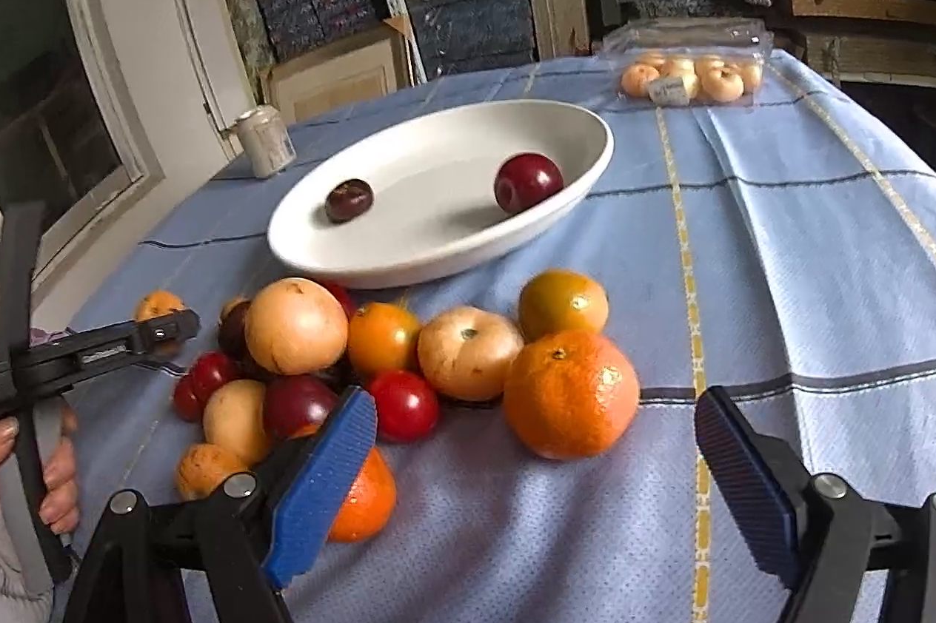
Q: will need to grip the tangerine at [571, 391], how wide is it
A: 0.047 m
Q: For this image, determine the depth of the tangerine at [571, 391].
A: 0.144 m
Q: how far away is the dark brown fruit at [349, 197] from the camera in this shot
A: 0.323 m
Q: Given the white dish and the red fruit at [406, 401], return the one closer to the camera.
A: the red fruit
